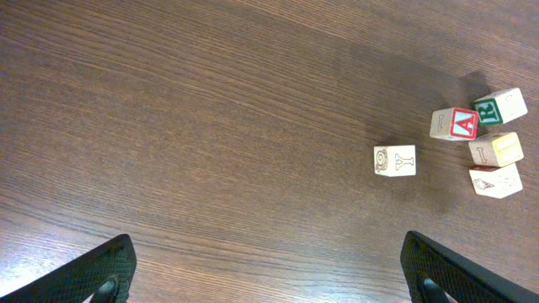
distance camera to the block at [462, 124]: 0.281m
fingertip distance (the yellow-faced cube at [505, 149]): 0.317m
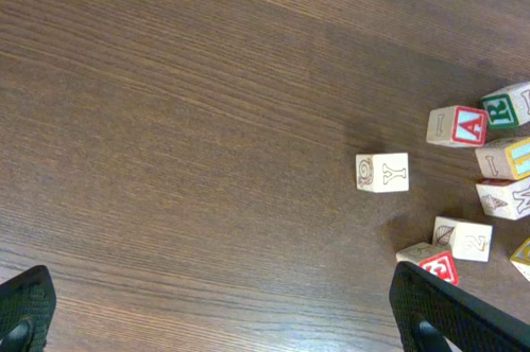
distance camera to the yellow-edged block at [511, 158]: 0.285m
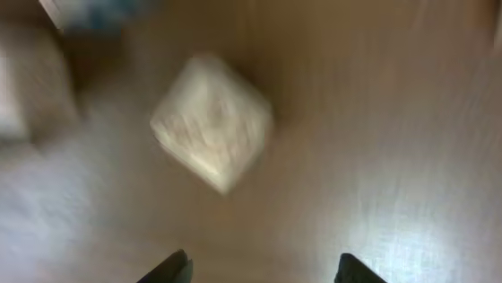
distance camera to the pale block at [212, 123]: 0.101m
